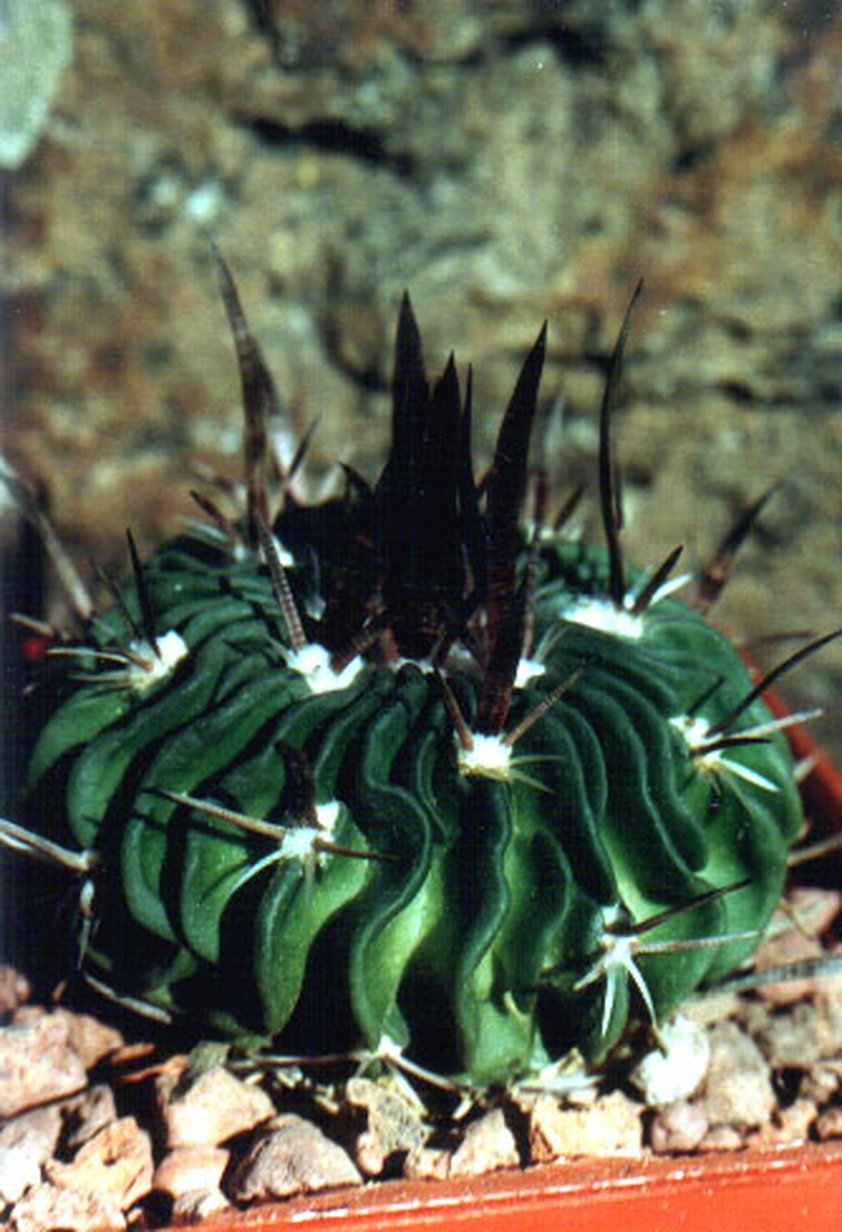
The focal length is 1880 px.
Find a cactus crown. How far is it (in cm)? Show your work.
Pixel: (414, 762)
Opposite edges: (51, 709), (800, 815)
Size in pixels = √((800 − 51)² + (815 − 709)²) = 756 px
Physical size ≈ 6.9 cm
Depth = focal length × physical size / size in pixels = 1880 × 6.9 / 756 = 17.2 cm
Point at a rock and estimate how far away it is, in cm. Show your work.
Pixel: (293, 1162)
Opposite edges: (235, 1172), (346, 1155)
Size in pixels = √((346 − 235)² + (1172 − 1155)²) = 112 px
Physical size ≈ 1.0 cm
Depth = focal length × physical size / size in pixels = 1880 × 1.0 / 112 = 16.8 cm
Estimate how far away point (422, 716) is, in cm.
17.3
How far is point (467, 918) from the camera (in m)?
0.163
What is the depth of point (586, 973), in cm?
16.6
